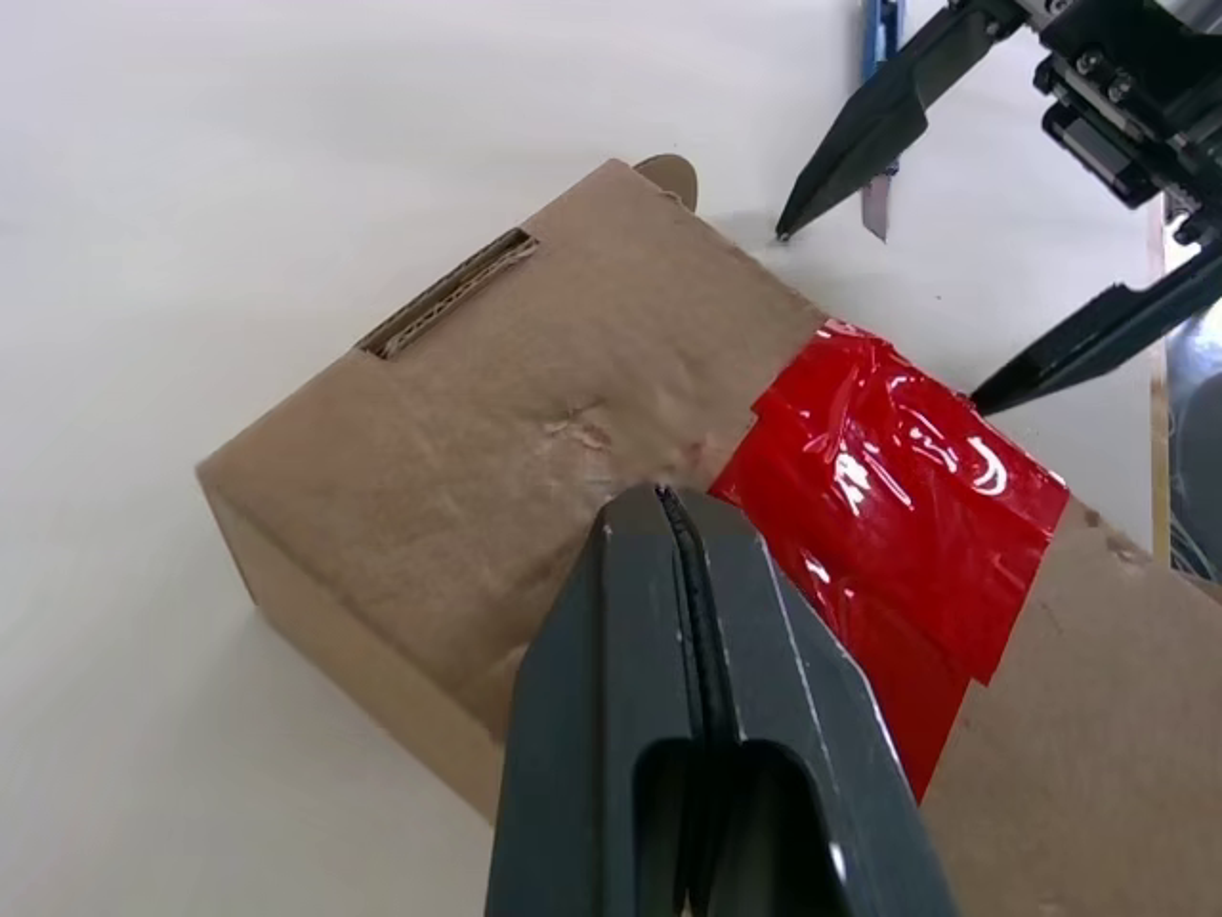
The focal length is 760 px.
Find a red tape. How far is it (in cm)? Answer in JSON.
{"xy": [909, 520], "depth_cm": 11.0}
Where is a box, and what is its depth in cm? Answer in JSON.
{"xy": [405, 507], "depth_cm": 9.8}
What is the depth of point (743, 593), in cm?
6.9
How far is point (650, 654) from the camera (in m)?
0.062
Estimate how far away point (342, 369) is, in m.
0.108
